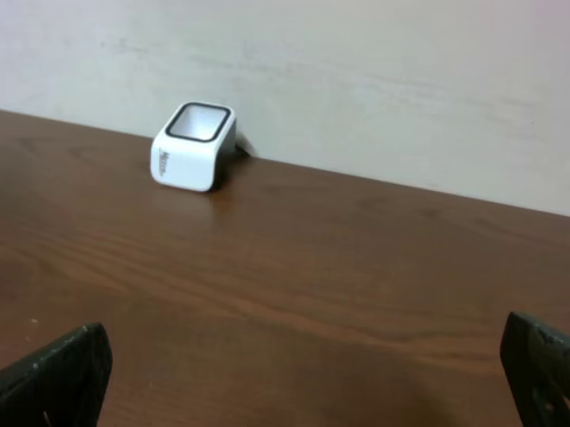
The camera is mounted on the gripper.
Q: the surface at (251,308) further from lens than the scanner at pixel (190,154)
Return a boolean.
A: False
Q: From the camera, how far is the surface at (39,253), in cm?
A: 37.5 cm
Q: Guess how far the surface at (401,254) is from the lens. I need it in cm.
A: 43.2 cm
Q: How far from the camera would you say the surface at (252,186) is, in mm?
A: 543 mm
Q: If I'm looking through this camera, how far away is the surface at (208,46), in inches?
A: 22.6 in
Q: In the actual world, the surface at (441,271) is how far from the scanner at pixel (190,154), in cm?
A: 32.8 cm
